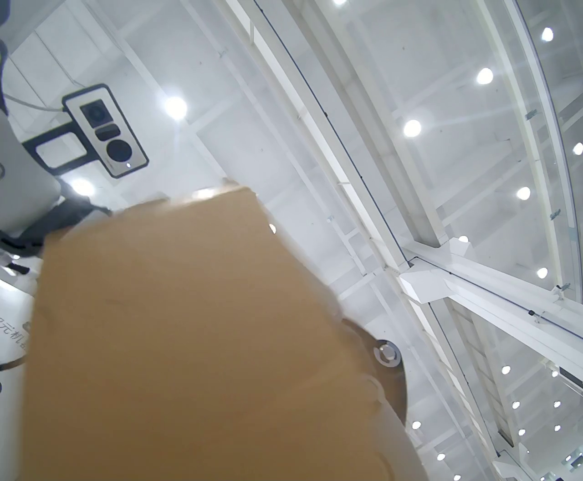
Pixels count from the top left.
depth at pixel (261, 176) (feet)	18
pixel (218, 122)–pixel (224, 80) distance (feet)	3
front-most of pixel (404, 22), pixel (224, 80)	pixel (404, 22)
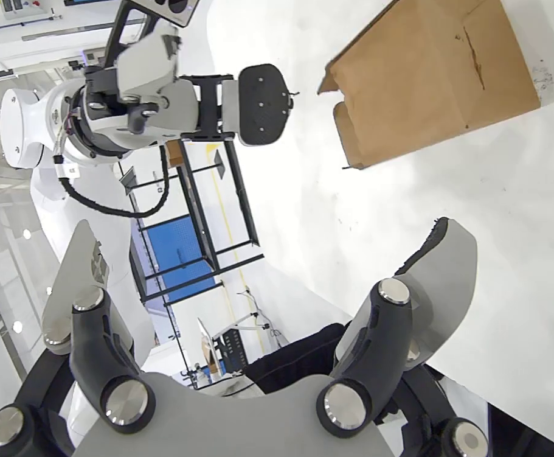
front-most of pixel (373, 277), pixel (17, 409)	pixel (17, 409)
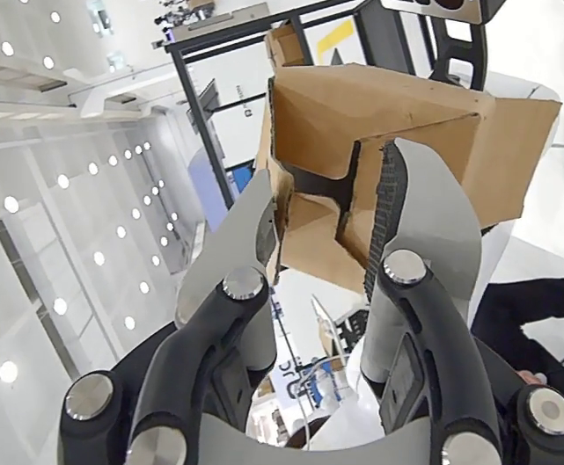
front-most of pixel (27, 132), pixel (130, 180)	pixel (27, 132)
